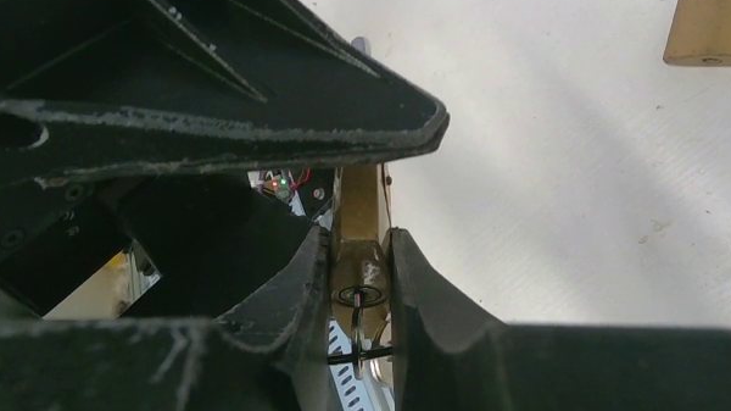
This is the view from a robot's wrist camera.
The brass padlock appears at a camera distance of 30 centimetres.
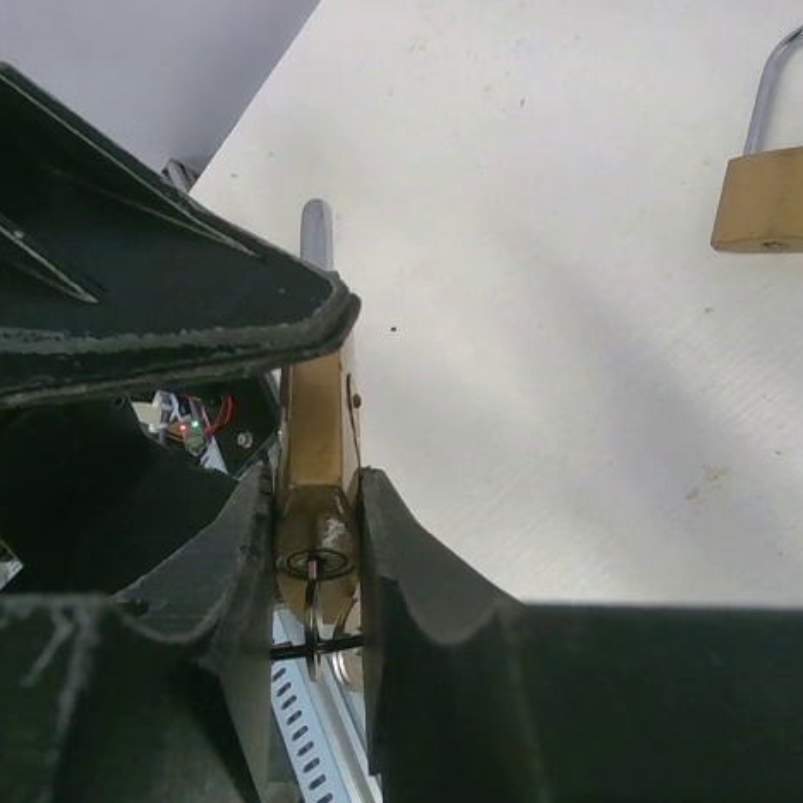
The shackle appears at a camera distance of 33 centimetres.
